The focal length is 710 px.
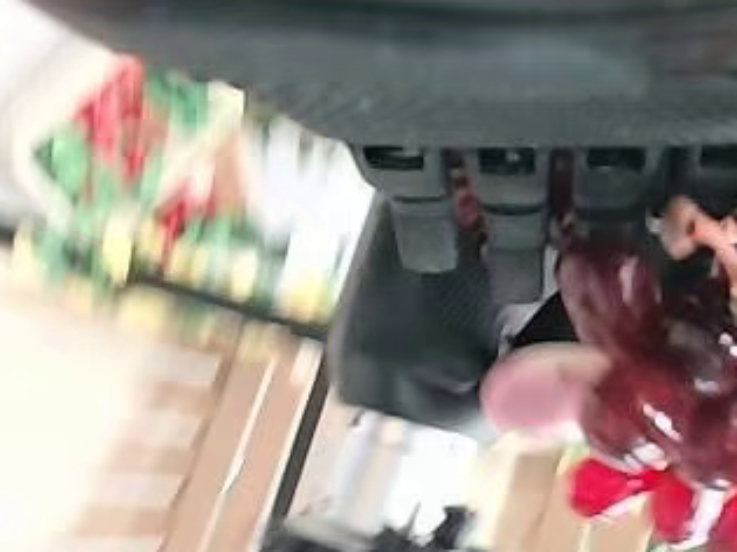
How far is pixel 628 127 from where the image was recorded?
76mm

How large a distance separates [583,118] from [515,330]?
0.169 m

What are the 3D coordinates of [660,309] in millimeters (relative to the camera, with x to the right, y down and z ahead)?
(56, 6, 130)

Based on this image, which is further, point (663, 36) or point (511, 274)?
point (511, 274)

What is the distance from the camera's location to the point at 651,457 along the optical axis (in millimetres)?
128

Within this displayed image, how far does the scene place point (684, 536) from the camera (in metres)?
0.125

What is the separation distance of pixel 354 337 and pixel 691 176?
17.9cm

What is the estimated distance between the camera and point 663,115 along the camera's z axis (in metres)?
0.070

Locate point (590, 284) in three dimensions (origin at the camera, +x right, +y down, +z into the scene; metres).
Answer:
(0.043, 0.001, 0.137)

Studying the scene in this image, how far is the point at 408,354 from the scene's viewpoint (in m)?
0.267

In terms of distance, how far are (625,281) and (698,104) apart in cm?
7.3

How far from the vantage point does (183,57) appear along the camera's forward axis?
0.225ft

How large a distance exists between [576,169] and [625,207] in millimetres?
12

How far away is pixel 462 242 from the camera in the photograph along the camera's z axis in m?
0.170

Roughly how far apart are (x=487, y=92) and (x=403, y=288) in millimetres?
196

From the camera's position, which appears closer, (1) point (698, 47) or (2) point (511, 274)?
(1) point (698, 47)

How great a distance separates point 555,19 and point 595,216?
82 mm

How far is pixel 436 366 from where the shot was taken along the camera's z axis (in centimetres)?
26.1

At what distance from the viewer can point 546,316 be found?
0.663 ft

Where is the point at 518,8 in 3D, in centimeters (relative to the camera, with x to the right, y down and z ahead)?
(1.1, -1.9, 5.4)
